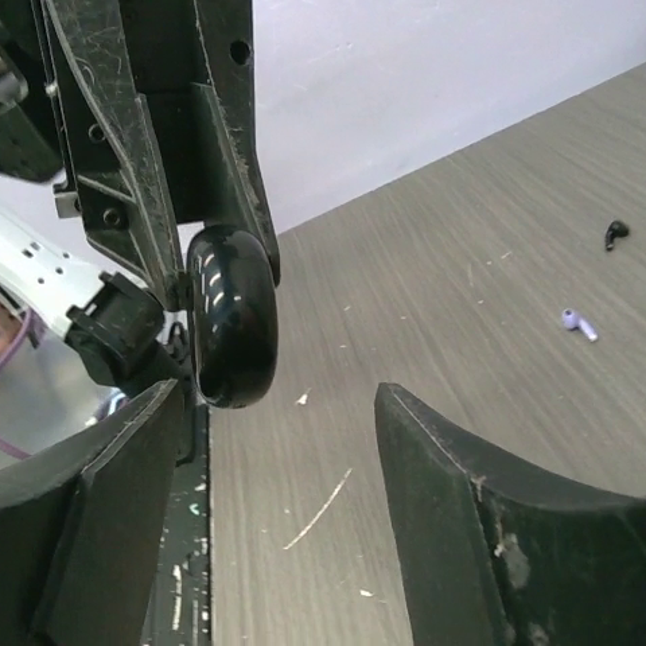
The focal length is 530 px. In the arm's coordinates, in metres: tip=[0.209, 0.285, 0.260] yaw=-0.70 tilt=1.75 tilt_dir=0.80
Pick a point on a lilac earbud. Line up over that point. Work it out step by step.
Lilac earbud: at (571, 319)
Where the gripper would land: (277, 392)
Offset right in the image ≈ 0.158 m
Offset up in the image ≈ 0.225 m
Image right, in the arm's axes = (cos(yaw), sin(yaw)) = (cos(-0.70), sin(-0.70)) = (0.765, -0.644)
Image up, in the arm's axes = (-sin(yaw), cos(yaw)) = (0.644, 0.765)
Move = offset right × image right + offset up × image up = 0.158 × (0.765, -0.644) + 0.225 × (0.644, 0.765) = (0.266, 0.070) m
Target = tip + move = (0.209, 0.285) + (0.266, 0.070) = (0.475, 0.355) m
Length of the move = √(0.266² + 0.070²) = 0.275 m
Lined up to begin with (within 0.02 m)? 0.275 ≥ 0.02, so no
